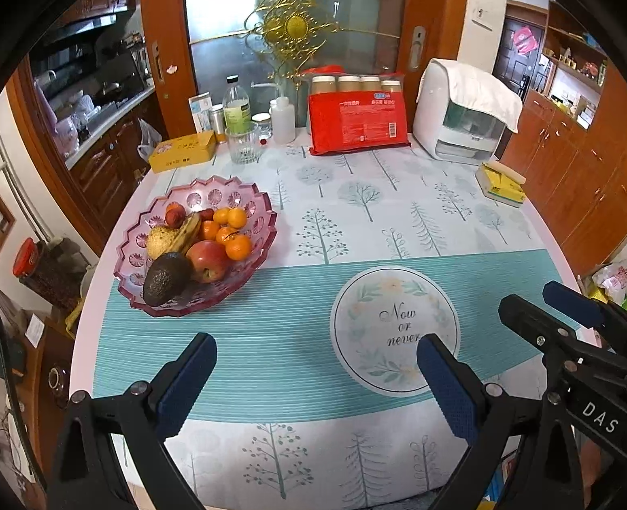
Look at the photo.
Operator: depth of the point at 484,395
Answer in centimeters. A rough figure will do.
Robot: 6 cm
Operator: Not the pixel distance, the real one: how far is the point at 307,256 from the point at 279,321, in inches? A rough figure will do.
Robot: 5 in
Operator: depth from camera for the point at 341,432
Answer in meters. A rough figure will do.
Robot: 0.25 m
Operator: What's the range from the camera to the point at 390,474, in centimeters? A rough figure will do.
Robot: 21 cm
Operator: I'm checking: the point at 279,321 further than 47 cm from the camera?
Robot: No
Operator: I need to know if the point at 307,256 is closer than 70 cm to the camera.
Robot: Yes
